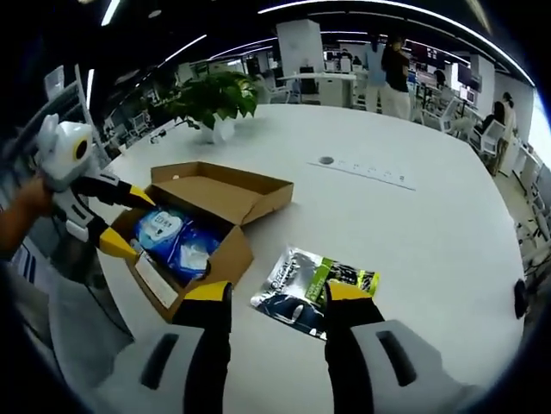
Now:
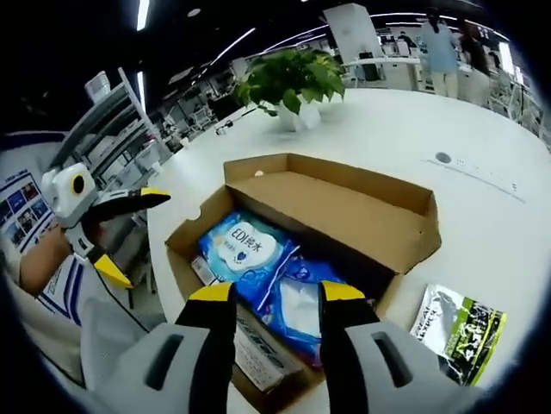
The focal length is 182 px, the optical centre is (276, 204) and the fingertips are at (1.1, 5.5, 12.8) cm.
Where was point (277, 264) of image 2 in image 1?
[179, 232]
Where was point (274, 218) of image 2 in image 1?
[181, 205]
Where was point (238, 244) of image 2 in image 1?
[158, 225]
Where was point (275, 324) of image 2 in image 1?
[176, 266]
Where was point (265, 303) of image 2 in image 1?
[172, 257]
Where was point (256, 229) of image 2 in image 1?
[170, 215]
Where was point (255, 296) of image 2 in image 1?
[166, 254]
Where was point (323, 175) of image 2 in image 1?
[220, 177]
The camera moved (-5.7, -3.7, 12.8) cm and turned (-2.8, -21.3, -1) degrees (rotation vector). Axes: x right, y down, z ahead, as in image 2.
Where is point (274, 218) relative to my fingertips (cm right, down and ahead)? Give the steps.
Match in image 1: (181, 205)
Lens distortion: small
Corrected for the turn = (181, 205) rotated by (2.8, 21.3, 1) degrees = (256, 195)
Parallax in y = 195 - 218 = -23 px
Pixels from centre = 195 - 204 = -9 px
Depth = (focal length × move down - pixels from centre × move ahead) / parallax = (182 × (-3.7) - (-9) × 12.8) / (-23) = (-673.4 - (-115.2)) / (-23) = -558.2 / (-23) = 24.3 cm
Right of the camera = (x - centre x) × depth / focal length = (274 - 276) × 24.3 / 182 = -0.3 cm
Down from the camera = (y - centre y) × depth / focal length = (218 - 204) × 24.3 / 182 = 1.9 cm
Offset = (right, down, depth) - fingertips = (-0.3, 1.9, 24.3) - (1.1, 5.5, 12.8) = (-1.4, -3.6, 11.5) cm
Would closing now pinch that exact spot? no
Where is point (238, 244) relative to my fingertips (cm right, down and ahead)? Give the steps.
Match in image 1: (158, 225)
Lens distortion: too large to triangulate
Depth ≈ 26.3 cm
Right of the camera ≈ -5.6 cm
Down from the camera ≈ 6.0 cm
Offset = (right, down, depth) - fingertips = (-5.6, 6.0, 26.3) - (1.1, 5.5, 12.8) = (-6.7, 0.5, 13.5) cm
Would closing now pinch that exact spot? no
